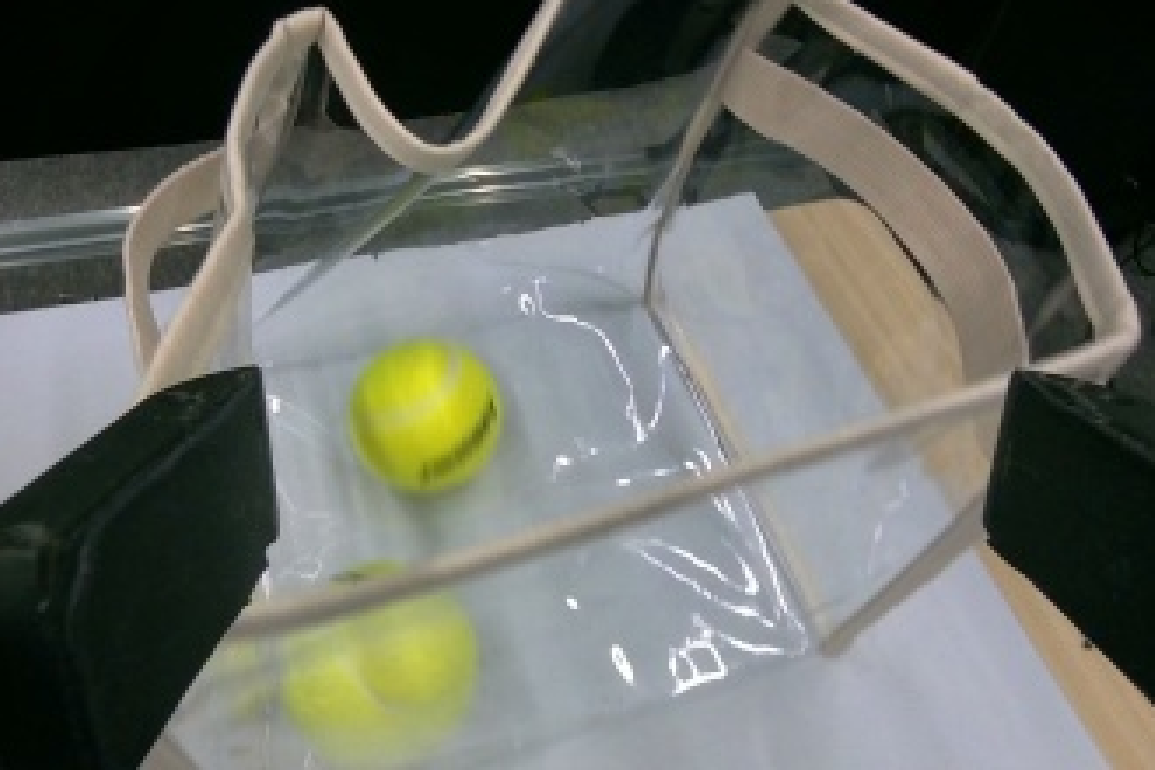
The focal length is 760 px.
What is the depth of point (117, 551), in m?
0.061
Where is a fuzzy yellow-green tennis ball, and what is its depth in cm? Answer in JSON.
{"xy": [425, 397], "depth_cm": 32.2}
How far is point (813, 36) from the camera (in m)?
0.274
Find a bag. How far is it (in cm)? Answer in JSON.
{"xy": [743, 236], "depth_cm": 47.4}
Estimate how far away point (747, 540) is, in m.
0.360
